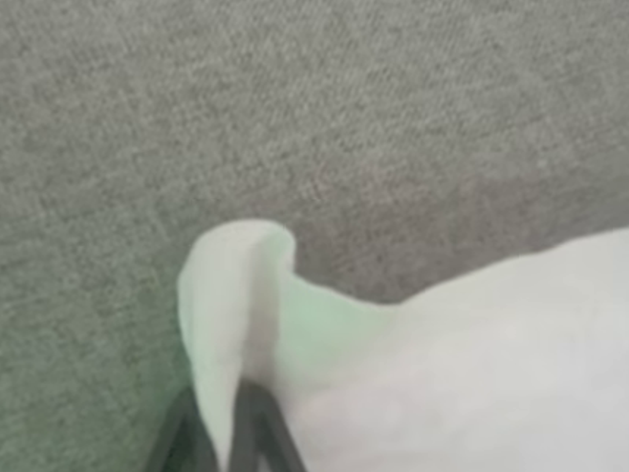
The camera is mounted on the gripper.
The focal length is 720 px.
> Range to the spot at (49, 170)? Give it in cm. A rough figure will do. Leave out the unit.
10
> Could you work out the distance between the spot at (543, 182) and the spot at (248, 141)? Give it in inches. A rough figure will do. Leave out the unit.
2
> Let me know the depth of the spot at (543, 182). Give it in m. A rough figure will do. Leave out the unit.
0.12
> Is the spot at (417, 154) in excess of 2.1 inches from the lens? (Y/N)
Y
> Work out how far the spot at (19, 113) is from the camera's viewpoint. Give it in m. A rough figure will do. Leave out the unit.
0.10
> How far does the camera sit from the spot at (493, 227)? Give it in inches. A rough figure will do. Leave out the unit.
5
